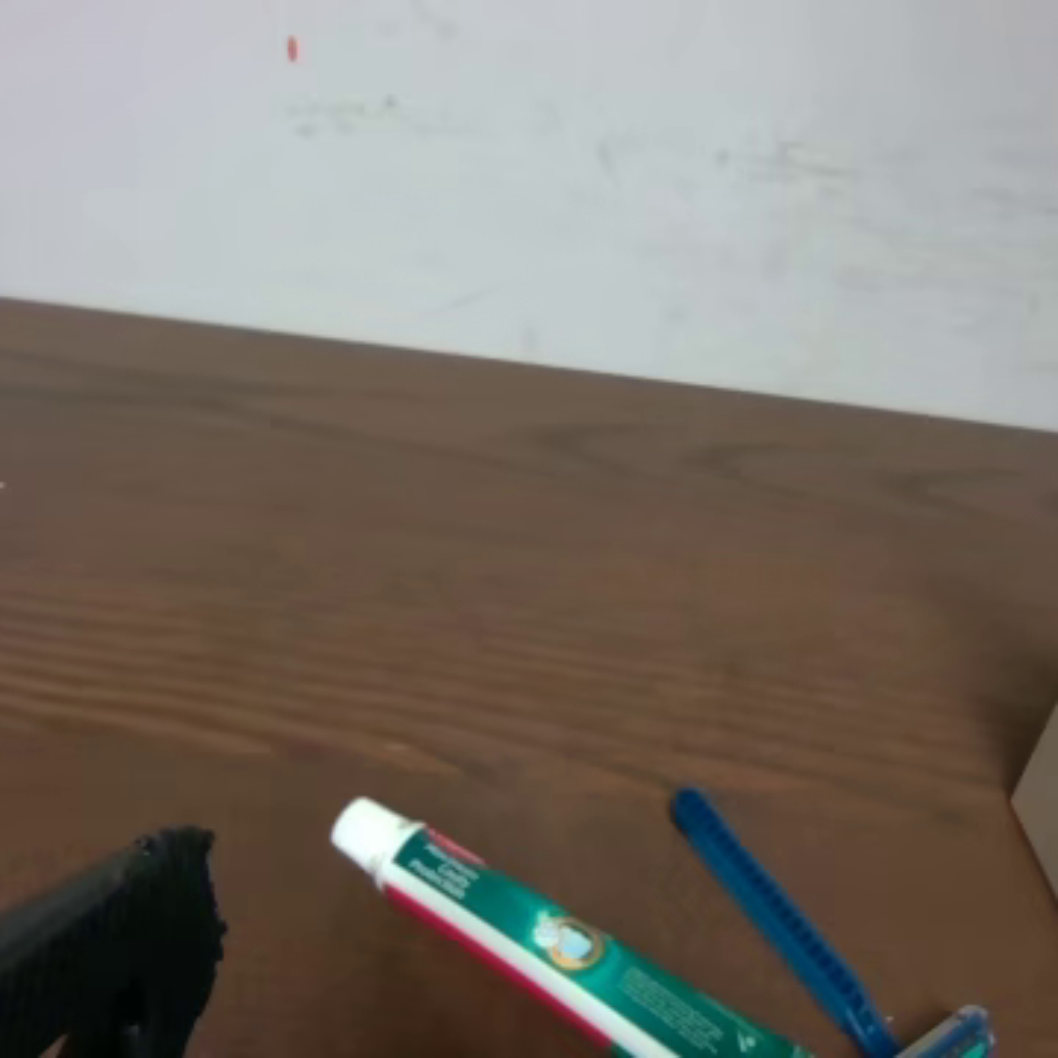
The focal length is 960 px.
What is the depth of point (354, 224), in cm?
57.0
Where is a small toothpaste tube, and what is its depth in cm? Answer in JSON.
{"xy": [636, 1009], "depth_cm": 24.6}
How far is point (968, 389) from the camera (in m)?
0.62
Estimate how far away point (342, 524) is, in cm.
43.9
